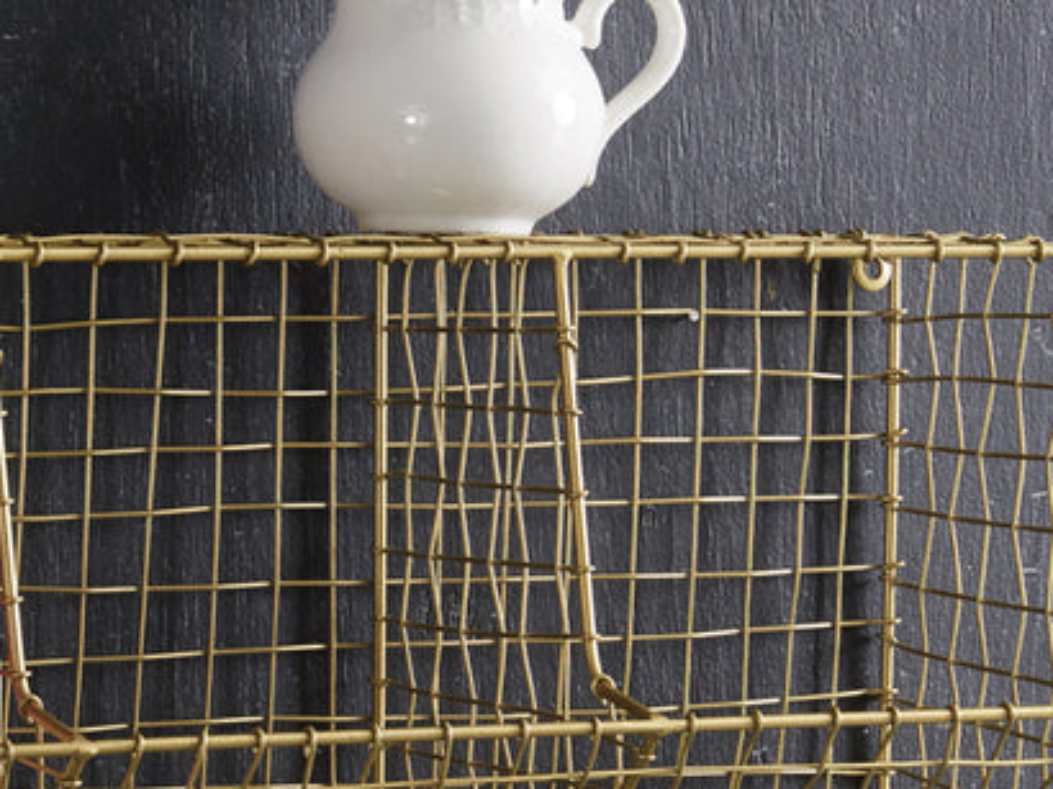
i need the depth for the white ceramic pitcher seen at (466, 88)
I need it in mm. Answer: The white ceramic pitcher seen at (466, 88) lies at roughly 1162 mm from the camera.
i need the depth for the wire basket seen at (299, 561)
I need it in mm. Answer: The wire basket seen at (299, 561) lies at roughly 1272 mm from the camera.
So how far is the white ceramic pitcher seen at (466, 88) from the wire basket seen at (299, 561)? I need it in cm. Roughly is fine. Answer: The white ceramic pitcher seen at (466, 88) and the wire basket seen at (299, 561) sit about 18 cm from each other.
